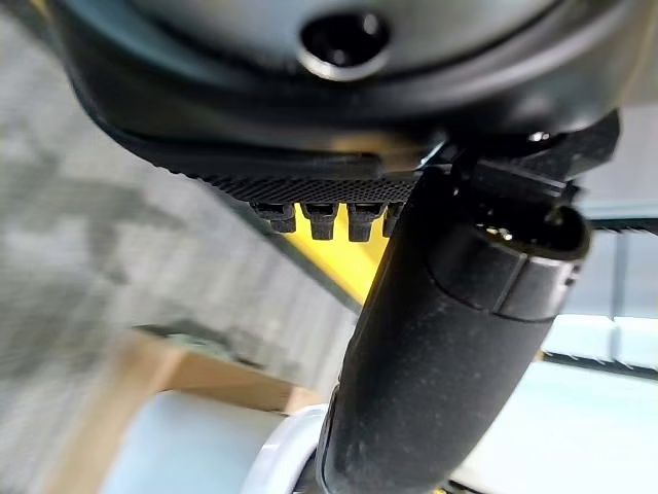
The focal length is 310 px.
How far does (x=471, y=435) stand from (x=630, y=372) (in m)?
0.958

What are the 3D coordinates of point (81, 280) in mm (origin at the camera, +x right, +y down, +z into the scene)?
(-427, 33, 503)

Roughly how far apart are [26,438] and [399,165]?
0.697m

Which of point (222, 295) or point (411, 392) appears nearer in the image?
point (411, 392)

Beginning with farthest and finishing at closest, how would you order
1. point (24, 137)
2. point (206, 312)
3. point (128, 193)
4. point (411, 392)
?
point (206, 312)
point (128, 193)
point (24, 137)
point (411, 392)

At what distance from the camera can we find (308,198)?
10.3 cm

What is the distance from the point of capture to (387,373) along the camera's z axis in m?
0.081

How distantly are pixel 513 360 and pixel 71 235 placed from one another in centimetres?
63.0

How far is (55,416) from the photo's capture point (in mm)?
486

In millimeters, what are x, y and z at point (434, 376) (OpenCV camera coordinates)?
(22, 28, 76)

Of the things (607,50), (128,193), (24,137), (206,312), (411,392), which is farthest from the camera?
(206,312)

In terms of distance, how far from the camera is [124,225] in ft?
1.787

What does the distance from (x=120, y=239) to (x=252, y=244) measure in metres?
0.276

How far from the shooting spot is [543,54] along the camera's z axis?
4.1cm

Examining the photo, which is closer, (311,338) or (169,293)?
(169,293)

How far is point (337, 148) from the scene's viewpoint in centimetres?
5.8

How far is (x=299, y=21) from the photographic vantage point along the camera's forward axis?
0.041m

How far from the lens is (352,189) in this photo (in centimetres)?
9.7

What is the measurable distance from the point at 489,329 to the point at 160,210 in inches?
25.76

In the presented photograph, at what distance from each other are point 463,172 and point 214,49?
4.8cm

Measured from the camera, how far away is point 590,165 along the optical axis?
0.059 metres

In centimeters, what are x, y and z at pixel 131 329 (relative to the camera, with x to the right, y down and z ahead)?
(-38.8, 12.6, 56.5)

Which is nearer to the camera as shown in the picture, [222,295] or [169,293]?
[169,293]
